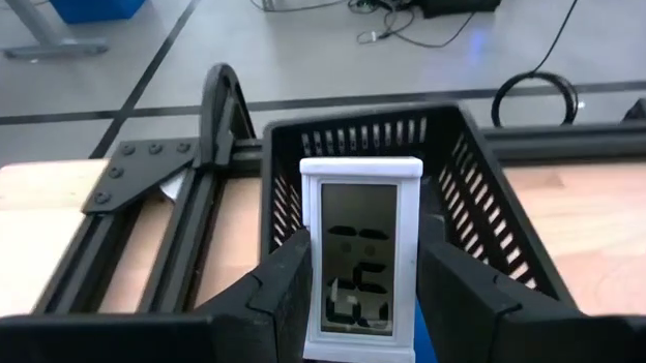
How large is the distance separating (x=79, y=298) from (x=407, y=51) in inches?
76.75

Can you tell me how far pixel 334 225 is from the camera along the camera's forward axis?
103 millimetres

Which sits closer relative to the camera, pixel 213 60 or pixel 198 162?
pixel 198 162

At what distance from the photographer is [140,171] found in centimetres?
21.8

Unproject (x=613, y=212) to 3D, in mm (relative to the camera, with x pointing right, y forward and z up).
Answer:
(173, 194, -18)

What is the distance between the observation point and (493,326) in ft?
0.20

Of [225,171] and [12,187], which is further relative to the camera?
[12,187]

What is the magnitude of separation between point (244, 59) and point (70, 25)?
148.2cm

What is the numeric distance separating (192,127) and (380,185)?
164.2 centimetres

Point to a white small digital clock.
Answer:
(359,256)

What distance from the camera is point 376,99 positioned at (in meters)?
1.62

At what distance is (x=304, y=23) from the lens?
2.16 m

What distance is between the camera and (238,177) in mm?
237

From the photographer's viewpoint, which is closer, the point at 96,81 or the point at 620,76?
the point at 620,76

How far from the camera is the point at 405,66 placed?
1.77m

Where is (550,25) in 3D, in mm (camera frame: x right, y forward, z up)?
(1305, 1886, 897)

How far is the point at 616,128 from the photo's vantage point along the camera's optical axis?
21.6 cm

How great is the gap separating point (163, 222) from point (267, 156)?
9.5cm
